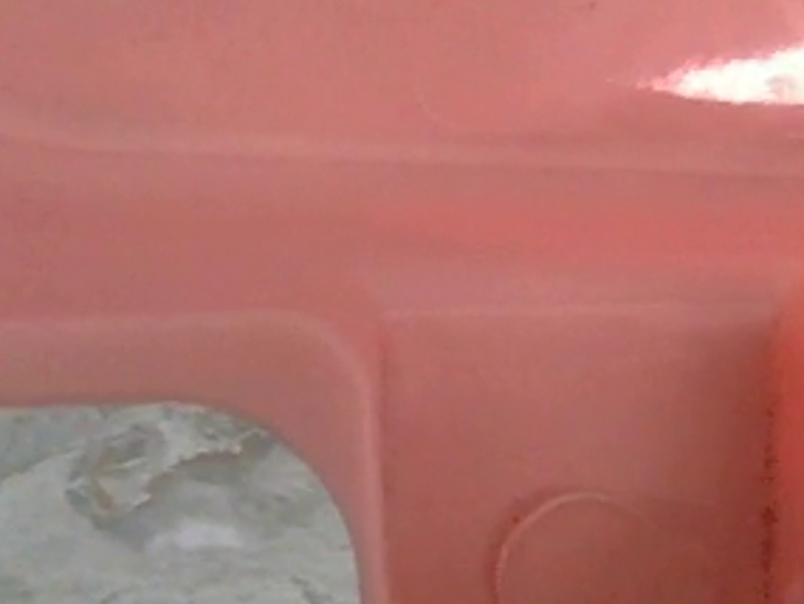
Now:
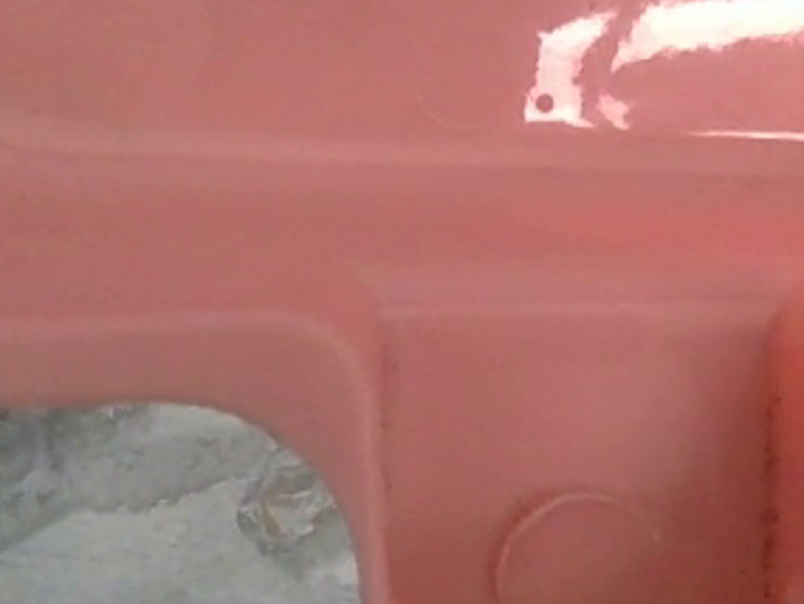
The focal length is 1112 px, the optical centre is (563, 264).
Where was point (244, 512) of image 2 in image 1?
[72, 488]
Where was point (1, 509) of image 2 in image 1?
out of view
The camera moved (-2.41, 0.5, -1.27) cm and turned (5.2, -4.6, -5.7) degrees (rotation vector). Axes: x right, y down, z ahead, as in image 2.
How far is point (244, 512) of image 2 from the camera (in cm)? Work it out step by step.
In image 1: (72, 488)
Lens distortion: small
With the camera's turn undone = (72, 488) rotated by (-5.2, 4.6, 5.7) degrees = (142, 541)
Shift in x = 142 - 244 = -102 px
Pixels from centre = 142 - 563 = -421 px
Depth = (focal length * move right - pixels from centre * move ahead) / shift = (1112 * (-2.41) - (-421) * (-1.27)) / (-102) = (-2679.92 - 534.67) / (-102) = -3214.59 / (-102) = 31.5 cm
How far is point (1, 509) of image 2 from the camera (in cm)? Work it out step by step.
In image 1: out of view, so can't triangulate
Depth by eye: about 30.7 cm
